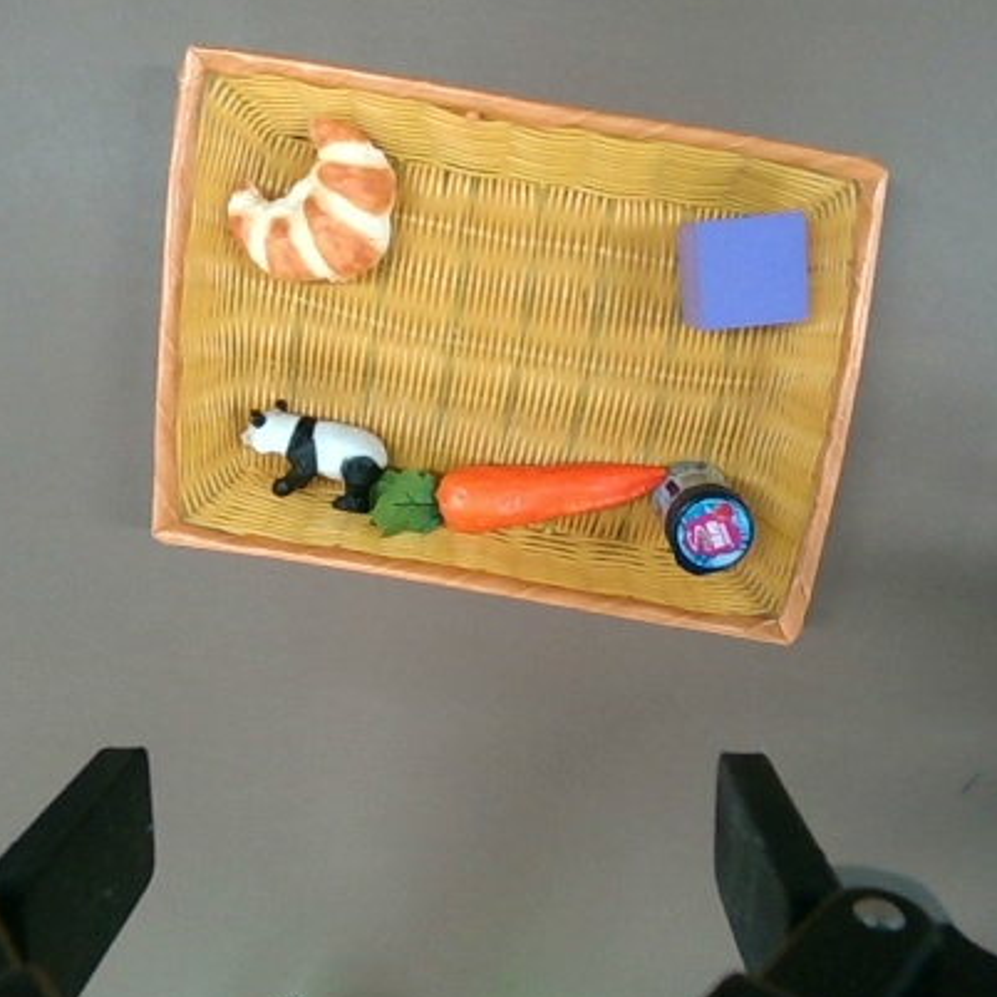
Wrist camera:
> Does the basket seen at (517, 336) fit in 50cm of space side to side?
Yes
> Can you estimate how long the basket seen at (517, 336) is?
39.7cm
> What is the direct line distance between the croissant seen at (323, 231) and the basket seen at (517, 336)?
13.7cm
